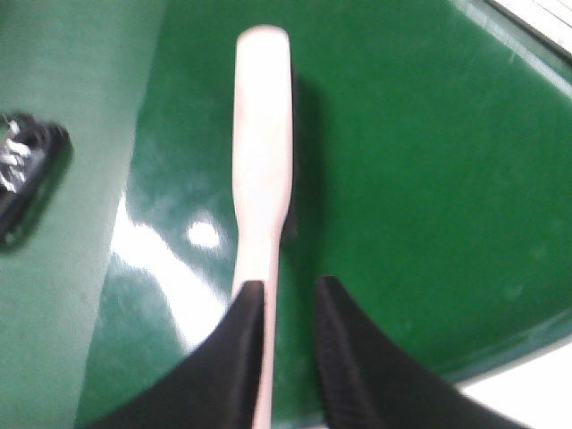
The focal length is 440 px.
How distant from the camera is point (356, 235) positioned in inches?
12.03

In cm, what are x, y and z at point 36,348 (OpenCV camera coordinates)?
(-17.0, 10.1, 30.0)

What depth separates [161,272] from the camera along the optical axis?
0.311 metres

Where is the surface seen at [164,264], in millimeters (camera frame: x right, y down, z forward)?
(-88, 46, 313)

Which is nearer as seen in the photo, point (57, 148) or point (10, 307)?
point (10, 307)

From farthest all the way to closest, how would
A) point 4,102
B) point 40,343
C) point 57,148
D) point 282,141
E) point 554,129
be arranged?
point 4,102, point 57,148, point 554,129, point 40,343, point 282,141

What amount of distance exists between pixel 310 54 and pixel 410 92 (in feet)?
0.290

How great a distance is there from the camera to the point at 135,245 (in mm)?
320

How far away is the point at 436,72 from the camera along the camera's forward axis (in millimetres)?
350

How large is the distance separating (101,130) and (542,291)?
341mm

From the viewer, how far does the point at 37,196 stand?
13.46 inches

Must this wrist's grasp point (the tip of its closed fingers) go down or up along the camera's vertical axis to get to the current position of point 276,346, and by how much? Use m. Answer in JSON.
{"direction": "down", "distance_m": 0.066}

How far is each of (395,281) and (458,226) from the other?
6.0 cm

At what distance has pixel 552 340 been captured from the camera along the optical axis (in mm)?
273

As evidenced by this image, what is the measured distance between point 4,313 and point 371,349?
0.317 m

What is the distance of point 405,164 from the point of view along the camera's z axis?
0.324 m

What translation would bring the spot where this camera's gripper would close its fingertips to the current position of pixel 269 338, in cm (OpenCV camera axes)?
(-0.9, 4.2, 10.8)

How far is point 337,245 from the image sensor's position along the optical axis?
0.999 feet

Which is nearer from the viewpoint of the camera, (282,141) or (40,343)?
(282,141)

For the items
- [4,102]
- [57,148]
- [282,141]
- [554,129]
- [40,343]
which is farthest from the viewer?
[4,102]

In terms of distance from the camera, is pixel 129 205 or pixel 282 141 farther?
pixel 129 205

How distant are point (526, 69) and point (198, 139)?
0.259 metres

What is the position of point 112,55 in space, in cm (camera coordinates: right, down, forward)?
(-15.2, -12.4, 38.5)

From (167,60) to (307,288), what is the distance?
0.746 ft

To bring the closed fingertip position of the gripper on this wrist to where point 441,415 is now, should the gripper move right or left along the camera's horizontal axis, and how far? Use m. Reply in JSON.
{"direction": "right", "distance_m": 0.021}

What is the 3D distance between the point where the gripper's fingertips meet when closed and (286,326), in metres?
0.179

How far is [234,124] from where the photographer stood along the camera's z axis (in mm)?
291
